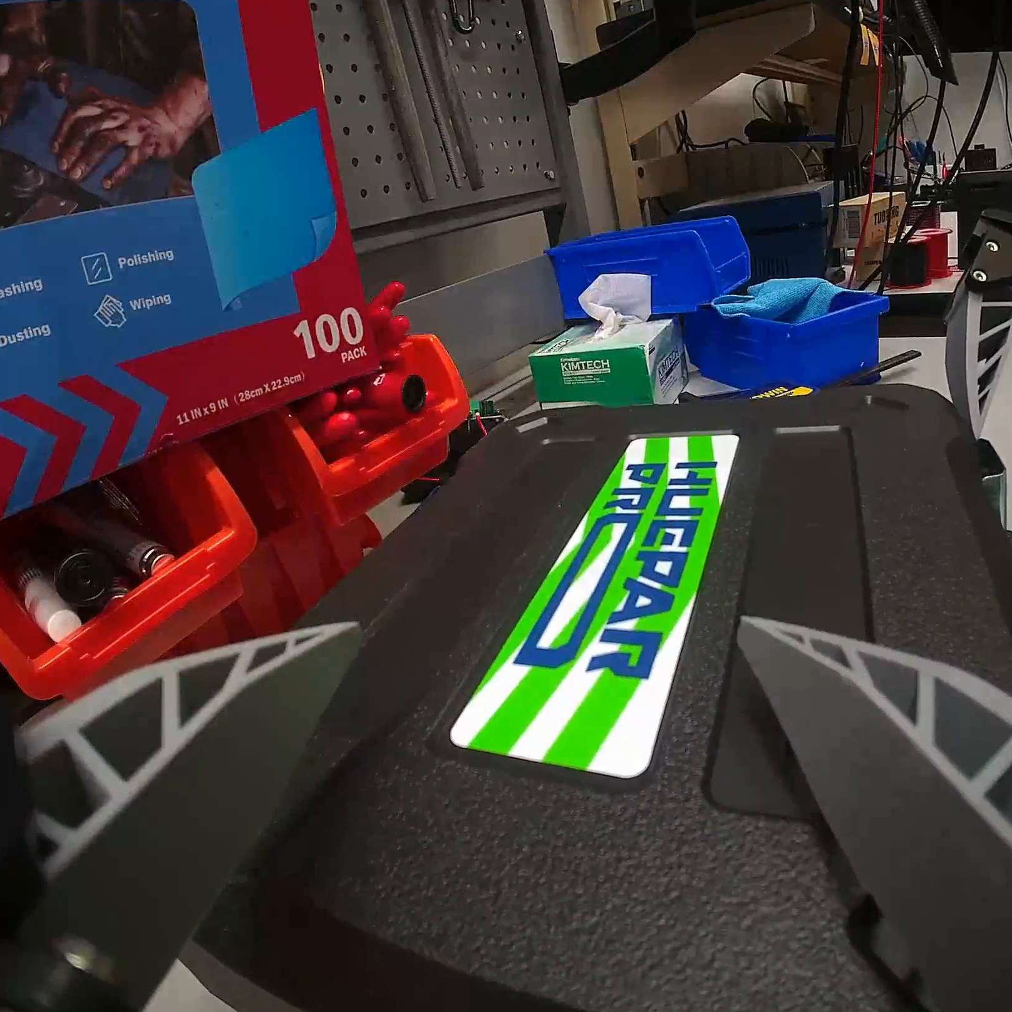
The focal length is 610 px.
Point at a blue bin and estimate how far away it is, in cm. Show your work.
Pixel: (746, 352)
Edge pixels: (689, 355), (879, 333)
Size in pixels = √((879 − 689)² + (355 − 333)²) = 191 px
Real size ≈ 18.1 cm
Depth = focal length × real size ÷ size in pixels = 610 × 18.1 ÷ 191 = 57.8 cm
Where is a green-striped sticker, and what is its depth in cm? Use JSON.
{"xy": [574, 692], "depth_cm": 12.3}
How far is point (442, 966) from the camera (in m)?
0.079
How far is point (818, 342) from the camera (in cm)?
50.2
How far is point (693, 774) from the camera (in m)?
0.100
